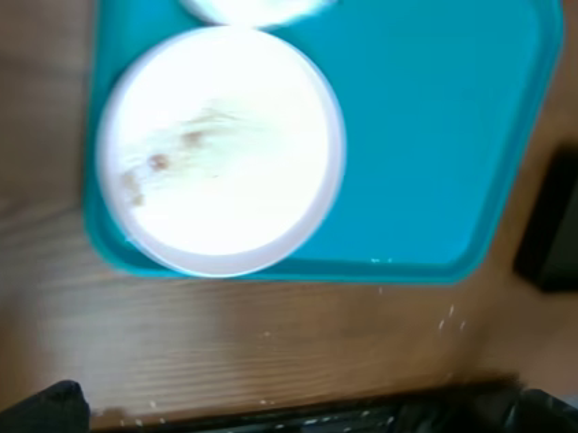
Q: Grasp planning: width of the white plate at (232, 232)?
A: 18.9 centimeters.
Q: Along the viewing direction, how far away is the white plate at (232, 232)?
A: 36.8 centimeters.
